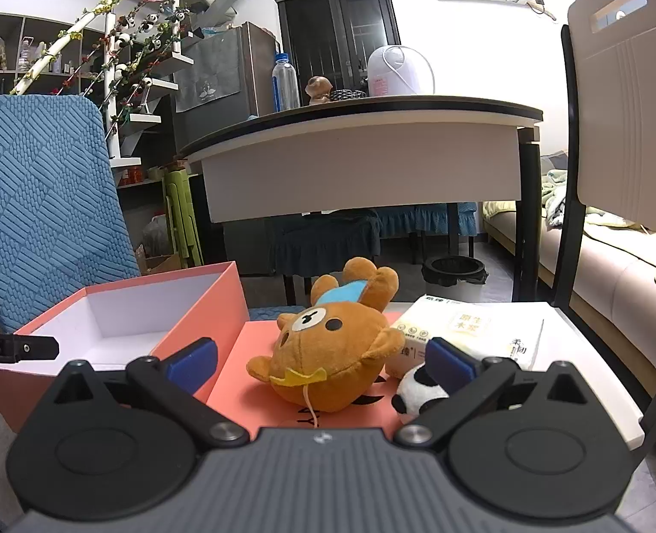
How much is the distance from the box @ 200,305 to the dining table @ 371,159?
It comes to 39.4 cm.
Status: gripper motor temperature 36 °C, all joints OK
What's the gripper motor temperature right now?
36 °C
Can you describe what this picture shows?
A gripper's dark jaws face a brown plush bear lying upside down on a pink surface beside an open pink box, with chairs, a table and a sofa or bed in the room behind.
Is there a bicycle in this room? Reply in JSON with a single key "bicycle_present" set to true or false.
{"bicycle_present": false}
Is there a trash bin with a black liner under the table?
Yes, there is.
